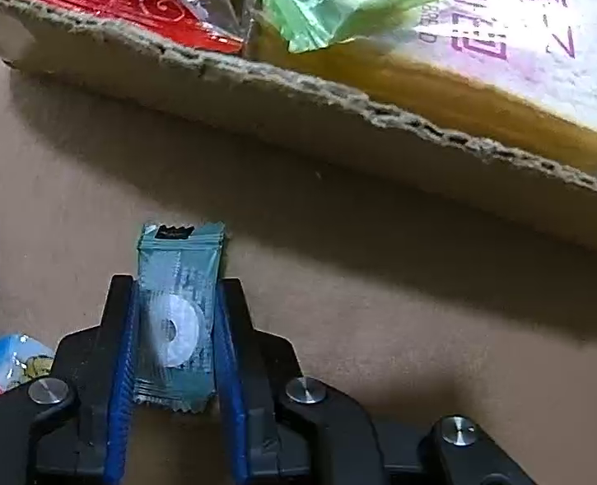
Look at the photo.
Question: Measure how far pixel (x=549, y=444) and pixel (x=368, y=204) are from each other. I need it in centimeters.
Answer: I get 8.5 centimeters.

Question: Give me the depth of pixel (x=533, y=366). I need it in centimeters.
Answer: Roughly 12.4 centimeters from the viewpoint.

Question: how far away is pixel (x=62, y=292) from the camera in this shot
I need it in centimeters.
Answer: Its depth is about 11.4 centimeters.

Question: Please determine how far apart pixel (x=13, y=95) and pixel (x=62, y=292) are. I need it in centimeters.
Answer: Close to 5.9 centimeters.

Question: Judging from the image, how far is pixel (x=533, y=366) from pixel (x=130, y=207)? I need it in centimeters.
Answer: Around 11.4 centimeters, point to point.

